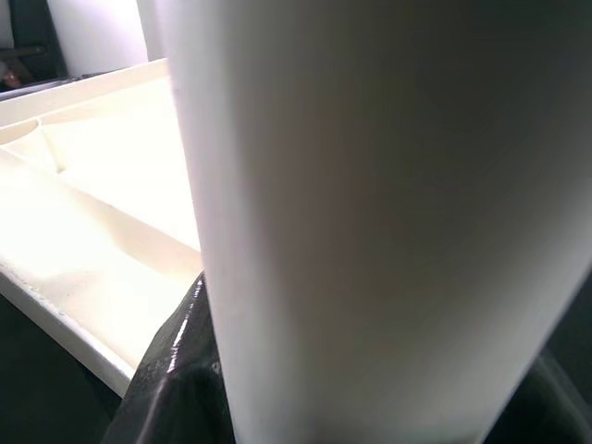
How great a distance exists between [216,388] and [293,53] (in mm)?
52

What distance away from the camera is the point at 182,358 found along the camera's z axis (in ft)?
0.198

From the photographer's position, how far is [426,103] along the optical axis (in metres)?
0.043

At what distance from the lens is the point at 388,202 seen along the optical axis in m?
0.048

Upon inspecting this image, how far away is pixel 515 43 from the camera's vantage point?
0.129 ft

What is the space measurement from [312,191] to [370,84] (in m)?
0.015

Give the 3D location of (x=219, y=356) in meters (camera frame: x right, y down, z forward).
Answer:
(-0.013, 0.024, 0.063)

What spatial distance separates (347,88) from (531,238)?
3.4cm

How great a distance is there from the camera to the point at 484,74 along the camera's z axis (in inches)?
1.61

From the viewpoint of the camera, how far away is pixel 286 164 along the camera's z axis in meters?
0.049

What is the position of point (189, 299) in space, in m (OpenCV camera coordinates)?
(-0.020, 0.015, 0.070)

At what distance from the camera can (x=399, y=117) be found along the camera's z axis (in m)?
0.044

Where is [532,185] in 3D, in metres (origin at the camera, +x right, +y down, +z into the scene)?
(0.030, -0.004, 0.048)

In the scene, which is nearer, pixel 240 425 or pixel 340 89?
pixel 340 89

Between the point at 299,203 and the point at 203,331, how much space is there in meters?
0.030

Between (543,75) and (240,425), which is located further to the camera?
(240,425)

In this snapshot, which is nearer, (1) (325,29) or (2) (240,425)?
(1) (325,29)

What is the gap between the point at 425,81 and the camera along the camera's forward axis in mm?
42

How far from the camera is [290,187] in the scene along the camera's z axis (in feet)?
0.164

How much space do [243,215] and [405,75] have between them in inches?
1.13
